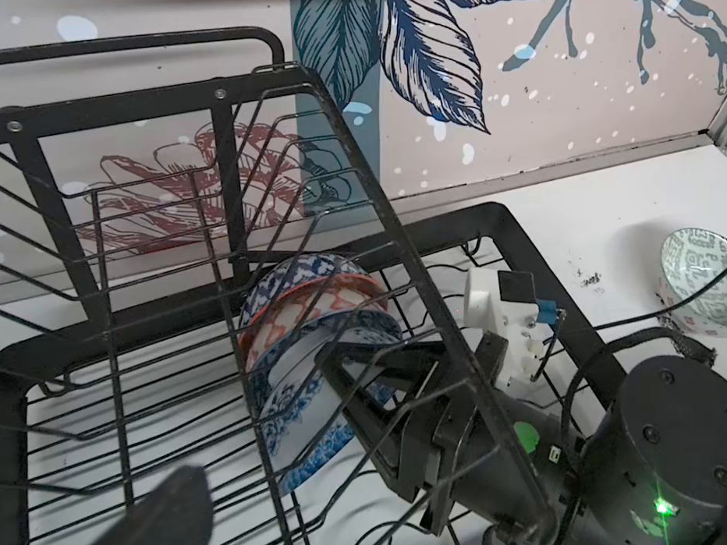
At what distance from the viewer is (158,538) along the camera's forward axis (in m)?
0.095

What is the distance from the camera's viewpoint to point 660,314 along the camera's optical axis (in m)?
0.521

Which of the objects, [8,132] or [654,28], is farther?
[654,28]

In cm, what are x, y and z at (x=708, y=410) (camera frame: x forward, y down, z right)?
(19.6, 5.2, 13.7)

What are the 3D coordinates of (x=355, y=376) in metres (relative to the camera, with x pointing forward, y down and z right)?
(0.326, 0.054, -0.001)

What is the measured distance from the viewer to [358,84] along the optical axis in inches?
20.17

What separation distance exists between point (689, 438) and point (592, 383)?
0.269 metres

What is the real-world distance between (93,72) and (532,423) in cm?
40.1

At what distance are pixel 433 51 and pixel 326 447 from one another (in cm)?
35.6

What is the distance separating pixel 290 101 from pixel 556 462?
1.243 feet

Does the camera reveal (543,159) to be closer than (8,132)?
No

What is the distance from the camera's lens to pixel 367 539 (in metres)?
0.403

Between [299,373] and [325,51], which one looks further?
[325,51]

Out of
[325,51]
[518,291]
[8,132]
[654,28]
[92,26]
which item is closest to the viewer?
[8,132]

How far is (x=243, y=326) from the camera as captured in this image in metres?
0.402

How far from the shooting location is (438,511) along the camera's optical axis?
0.293m

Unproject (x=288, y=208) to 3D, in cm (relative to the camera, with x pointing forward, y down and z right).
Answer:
(59.8, -6.9, -7.7)

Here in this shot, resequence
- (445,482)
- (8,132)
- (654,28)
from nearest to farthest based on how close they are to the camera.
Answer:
(445,482)
(8,132)
(654,28)

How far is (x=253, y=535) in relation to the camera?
1.323ft

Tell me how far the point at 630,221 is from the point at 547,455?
0.434 metres

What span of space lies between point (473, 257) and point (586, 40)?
10.86 inches

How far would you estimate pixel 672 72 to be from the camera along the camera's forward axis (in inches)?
24.41

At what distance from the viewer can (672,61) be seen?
605 millimetres
